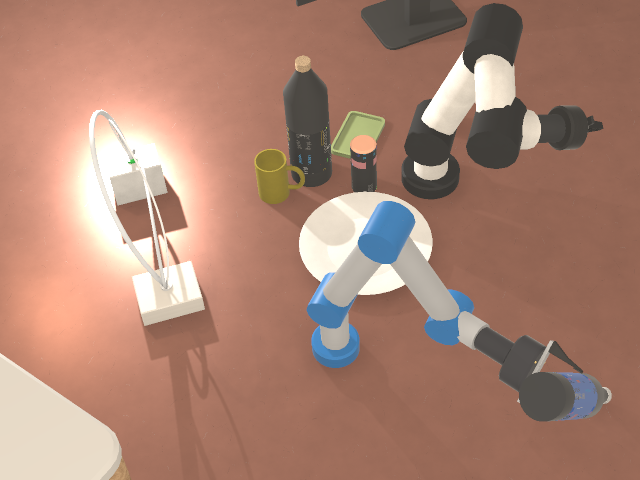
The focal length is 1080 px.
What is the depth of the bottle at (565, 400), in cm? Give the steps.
Actual span ~ 7.1 cm
Edges: (565, 373), (565, 419)
Span in pixels = 419 - 373 = 46 px
Depth = focal length * actual span / span in pixels = 1080 * 7.1 / 46 = 166.7 cm
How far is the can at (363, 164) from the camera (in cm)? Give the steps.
Actual span ~ 5.1 cm
Edges: (351, 164), (376, 164)
Span in pixels = 376 - 351 = 25 px
Depth = focal length * actual span / span in pixels = 1080 * 5.1 / 25 = 220.3 cm
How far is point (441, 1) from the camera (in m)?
2.634
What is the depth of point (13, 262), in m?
2.189
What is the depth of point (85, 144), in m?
2.395
